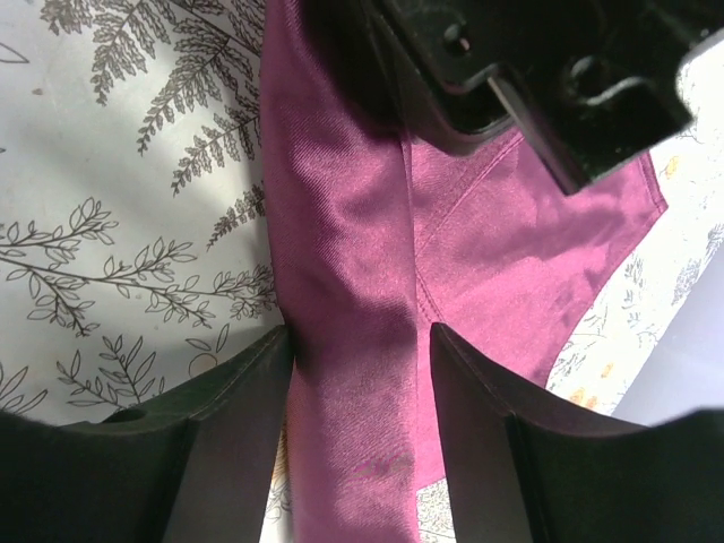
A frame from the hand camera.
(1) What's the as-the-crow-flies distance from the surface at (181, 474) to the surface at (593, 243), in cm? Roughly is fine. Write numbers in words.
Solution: Twenty-seven centimetres.
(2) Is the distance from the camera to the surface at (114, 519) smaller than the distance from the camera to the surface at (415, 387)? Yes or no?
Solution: Yes.
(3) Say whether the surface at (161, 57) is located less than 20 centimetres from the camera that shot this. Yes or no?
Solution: Yes.
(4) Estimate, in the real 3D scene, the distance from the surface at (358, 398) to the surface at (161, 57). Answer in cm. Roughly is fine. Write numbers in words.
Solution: Twelve centimetres.
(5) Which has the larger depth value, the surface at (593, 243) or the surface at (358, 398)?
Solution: The surface at (593, 243).
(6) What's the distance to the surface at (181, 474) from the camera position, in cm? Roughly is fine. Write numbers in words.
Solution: Six centimetres.
